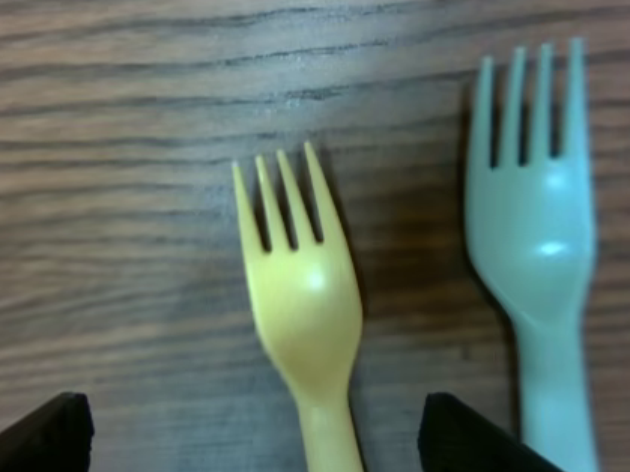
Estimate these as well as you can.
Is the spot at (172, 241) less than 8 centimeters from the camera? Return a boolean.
false
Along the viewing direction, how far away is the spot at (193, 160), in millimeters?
116 millimeters
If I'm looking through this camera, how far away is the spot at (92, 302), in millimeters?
124 millimeters
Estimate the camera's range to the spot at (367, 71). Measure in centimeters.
11.2 centimeters
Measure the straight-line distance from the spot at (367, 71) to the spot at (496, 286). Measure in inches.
2.2 inches
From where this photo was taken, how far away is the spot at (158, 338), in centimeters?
12.5 centimeters
